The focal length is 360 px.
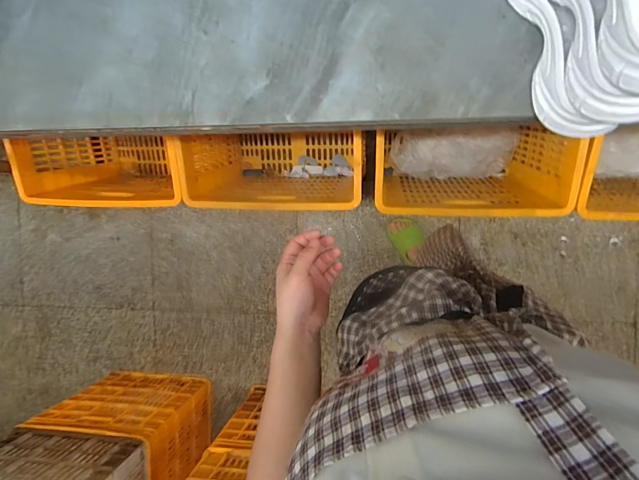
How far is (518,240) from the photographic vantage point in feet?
4.21

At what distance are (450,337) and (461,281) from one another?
20.7 centimetres

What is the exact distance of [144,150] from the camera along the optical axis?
1422mm

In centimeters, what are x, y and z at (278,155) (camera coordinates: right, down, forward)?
(-14.5, -30.6, 130.4)

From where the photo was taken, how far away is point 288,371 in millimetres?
418

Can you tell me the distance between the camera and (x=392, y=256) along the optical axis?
1350 mm

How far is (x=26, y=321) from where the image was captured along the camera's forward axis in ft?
5.74

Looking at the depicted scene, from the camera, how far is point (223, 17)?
0.44 metres

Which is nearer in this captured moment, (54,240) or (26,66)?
(26,66)

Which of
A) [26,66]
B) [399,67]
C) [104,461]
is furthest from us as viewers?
[104,461]

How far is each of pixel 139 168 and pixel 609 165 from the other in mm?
1654

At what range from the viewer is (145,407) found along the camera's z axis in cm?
134.8

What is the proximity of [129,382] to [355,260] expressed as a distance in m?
1.08

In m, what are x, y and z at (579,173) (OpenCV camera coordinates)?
(0.597, -0.151, 0.791)

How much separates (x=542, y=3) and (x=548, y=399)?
15.00 inches

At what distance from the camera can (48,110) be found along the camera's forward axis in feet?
1.64

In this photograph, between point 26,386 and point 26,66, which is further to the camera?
point 26,386

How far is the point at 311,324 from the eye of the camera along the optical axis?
424mm

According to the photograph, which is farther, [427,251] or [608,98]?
[427,251]

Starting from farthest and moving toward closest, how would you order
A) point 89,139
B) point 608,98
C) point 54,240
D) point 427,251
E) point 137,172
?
1. point 54,240
2. point 137,172
3. point 89,139
4. point 427,251
5. point 608,98

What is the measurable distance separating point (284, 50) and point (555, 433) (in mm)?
444

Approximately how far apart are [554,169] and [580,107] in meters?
0.71

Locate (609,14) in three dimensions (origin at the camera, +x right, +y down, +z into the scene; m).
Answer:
(0.244, -0.189, 0.288)
